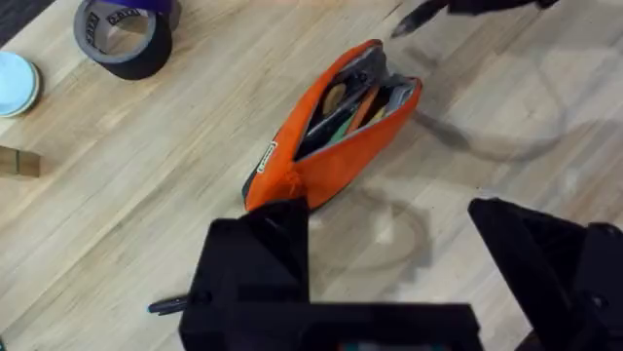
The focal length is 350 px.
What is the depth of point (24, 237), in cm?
41.9
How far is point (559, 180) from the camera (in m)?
0.422
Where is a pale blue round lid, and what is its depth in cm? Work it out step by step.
Pixel: (15, 83)
Endpoints: (21, 57), (21, 114)
Size in pixels = 114 − 57 = 57 px
Real size ≈ 7.0 cm
Distance from the camera = focal length × real size ÷ size in pixels = 350 × 7.0 ÷ 57 = 43.0 cm
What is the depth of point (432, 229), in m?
0.416
